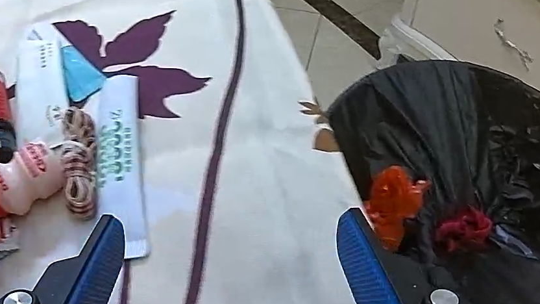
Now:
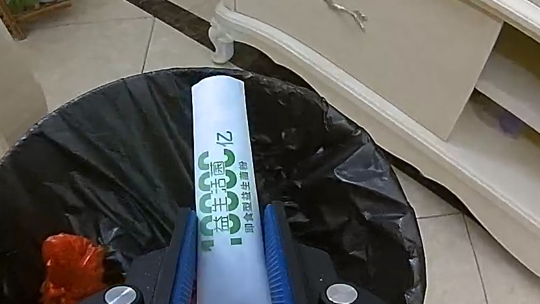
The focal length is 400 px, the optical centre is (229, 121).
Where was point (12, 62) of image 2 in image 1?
hidden
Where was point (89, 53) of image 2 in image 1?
hidden
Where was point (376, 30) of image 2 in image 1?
[537, 71]
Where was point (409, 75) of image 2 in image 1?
out of view
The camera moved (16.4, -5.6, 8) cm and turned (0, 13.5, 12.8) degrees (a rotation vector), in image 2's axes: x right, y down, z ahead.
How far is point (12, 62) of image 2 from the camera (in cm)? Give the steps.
Match in image 1: hidden, so can't triangulate
Depth ≈ 45.8 cm
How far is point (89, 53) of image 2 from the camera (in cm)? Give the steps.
Match in image 1: hidden, so can't triangulate
Depth ≈ 120.6 cm
